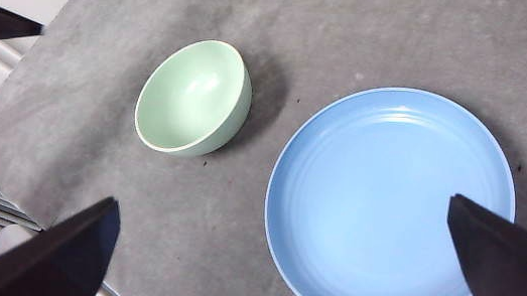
The forward offset of the bowl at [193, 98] from the gripper's fingertips along the approach axis is 16.0 inches.
In the photo, the plate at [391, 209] is found to the right of the gripper.
To reach the bowl, the hand has to go left.
Depth-wise, along the approach, the plate lies in front of the fingers by 8.3 inches.
